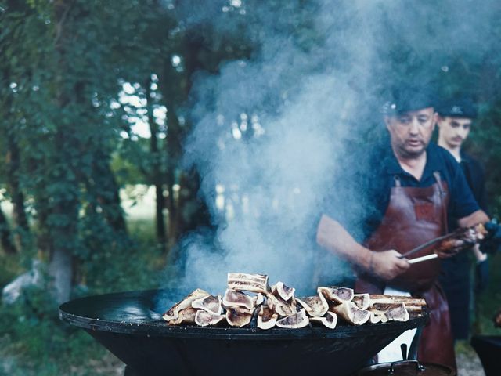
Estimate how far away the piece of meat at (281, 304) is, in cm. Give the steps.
Edges: (266, 297), (296, 312)
Physical size: about 14.1 cm
Apparent size = sqrt((296 - 266)^2 + (312 - 297)^2) = 34 px
Focal length: about 630 px
Distance = focal length * physical size / apparent size = 630 * 14.1 / 34 = 261.3 cm
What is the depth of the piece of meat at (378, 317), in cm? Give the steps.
Edges: (369, 319), (388, 319)
Physical size: about 8.1 cm
Apparent size = 388 - 369 = 19 px
Distance = focal length * physical size / apparent size = 630 * 8.1 / 19 = 268.6 cm
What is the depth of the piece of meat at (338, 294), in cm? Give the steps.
Edges: (317, 294), (353, 296)
Physical size: about 15.7 cm
Apparent size = sqrt((353 - 317)^2 + (296 - 294)^2) = 36 px
Distance = focal length * physical size / apparent size = 630 * 15.7 / 36 = 274.8 cm
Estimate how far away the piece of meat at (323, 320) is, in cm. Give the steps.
Edges: (310, 317), (334, 328)
Physical size: about 11.0 cm
Apparent size = sqrt((334 - 310)^2 + (328 - 317)^2) = 26 px
Distance = focal length * physical size / apparent size = 630 * 11.0 / 26 = 266.5 cm
